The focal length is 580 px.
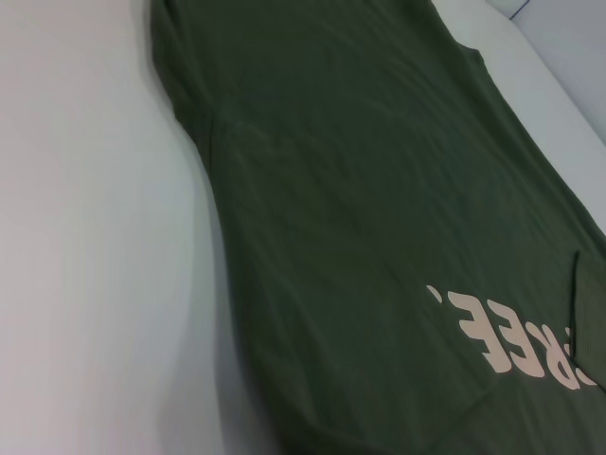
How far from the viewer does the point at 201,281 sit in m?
0.260

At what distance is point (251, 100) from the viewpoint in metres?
0.367

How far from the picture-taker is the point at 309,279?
293mm

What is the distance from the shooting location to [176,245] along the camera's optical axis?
263 mm

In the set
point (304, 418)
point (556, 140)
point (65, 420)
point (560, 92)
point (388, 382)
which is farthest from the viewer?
point (560, 92)

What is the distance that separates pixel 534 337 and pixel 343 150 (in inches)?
7.31

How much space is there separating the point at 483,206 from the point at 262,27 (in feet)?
0.760

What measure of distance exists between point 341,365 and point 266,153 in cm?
13.4

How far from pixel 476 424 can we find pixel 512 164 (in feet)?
1.216

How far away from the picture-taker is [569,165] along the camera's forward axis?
0.770m

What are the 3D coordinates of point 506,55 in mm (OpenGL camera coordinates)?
(343, 288, -955)

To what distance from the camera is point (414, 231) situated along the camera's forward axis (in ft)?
1.279

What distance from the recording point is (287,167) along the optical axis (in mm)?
343

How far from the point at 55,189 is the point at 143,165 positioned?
0.049 meters

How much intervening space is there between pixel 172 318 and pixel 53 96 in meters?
0.122

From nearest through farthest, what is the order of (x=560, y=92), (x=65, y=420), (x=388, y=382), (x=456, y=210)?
(x=65, y=420), (x=388, y=382), (x=456, y=210), (x=560, y=92)

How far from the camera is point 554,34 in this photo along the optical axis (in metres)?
1.121

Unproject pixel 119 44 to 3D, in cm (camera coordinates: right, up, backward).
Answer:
(-9.9, 10.5, -32.6)

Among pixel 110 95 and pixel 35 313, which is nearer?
pixel 35 313

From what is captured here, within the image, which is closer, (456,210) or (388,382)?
(388,382)

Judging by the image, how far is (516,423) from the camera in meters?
0.330

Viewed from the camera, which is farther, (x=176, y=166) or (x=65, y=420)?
(x=176, y=166)

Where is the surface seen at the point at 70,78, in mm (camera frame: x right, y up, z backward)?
(-111, 75, -285)
